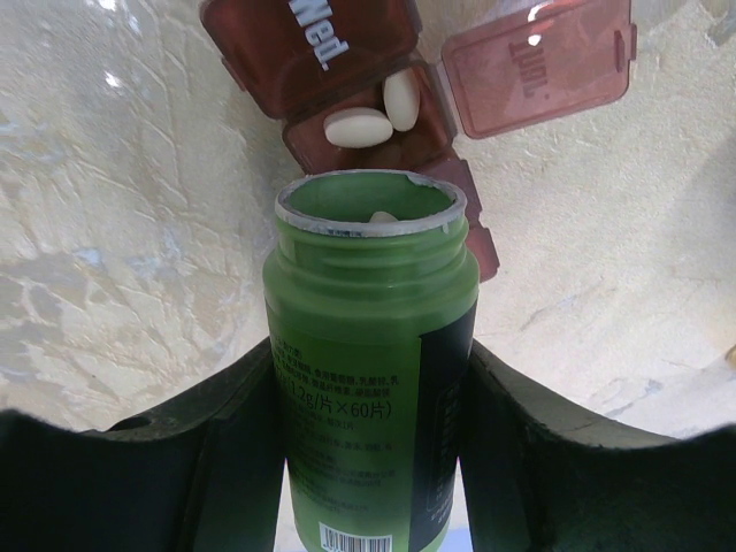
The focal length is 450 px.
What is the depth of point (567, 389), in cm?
29.7
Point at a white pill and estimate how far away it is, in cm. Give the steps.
Location: (357, 127)
Edges: (324, 128), (392, 128)
Size in pixels = 392 - 324 = 68 px
True size ≈ 1.8 cm
Depth = focal length × true size / size in pixels = 450 × 1.8 / 68 = 11.9 cm
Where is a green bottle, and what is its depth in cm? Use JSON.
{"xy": [372, 299], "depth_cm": 8.5}
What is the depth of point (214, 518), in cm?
7.1
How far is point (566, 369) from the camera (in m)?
0.275
